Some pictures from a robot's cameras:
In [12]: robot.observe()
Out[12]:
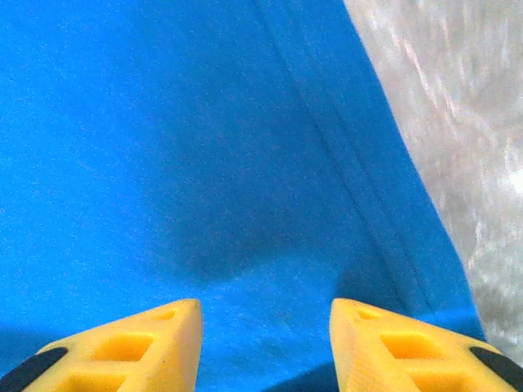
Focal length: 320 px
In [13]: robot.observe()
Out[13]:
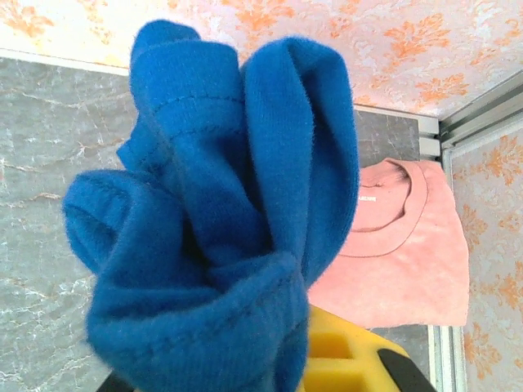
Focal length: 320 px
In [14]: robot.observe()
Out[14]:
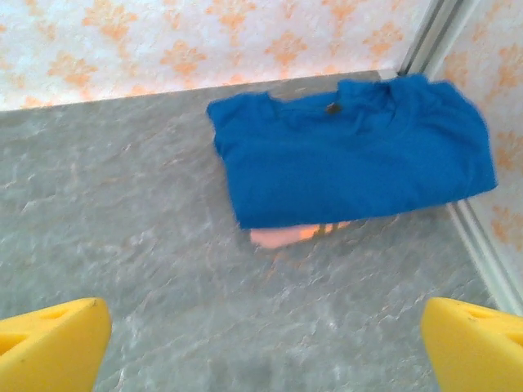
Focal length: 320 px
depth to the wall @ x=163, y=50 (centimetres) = 41.0
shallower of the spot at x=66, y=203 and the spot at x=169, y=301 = spot at x=169, y=301
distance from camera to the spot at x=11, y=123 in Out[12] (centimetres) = 9.6
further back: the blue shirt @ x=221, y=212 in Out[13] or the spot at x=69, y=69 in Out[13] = spot at x=69, y=69 in Out[13]
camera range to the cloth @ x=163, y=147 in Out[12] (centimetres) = 9.3
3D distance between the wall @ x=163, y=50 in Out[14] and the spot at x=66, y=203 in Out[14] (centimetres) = 22.4
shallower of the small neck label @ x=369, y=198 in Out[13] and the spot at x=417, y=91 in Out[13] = small neck label @ x=369, y=198 in Out[13]
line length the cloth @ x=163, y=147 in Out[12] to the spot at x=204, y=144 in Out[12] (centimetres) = 1.3
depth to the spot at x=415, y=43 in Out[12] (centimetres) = 7.9
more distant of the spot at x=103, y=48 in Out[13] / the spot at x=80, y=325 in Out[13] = spot at x=103, y=48 in Out[13]
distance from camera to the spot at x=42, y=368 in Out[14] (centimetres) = 6.8
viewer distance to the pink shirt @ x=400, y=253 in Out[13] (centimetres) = 29.9
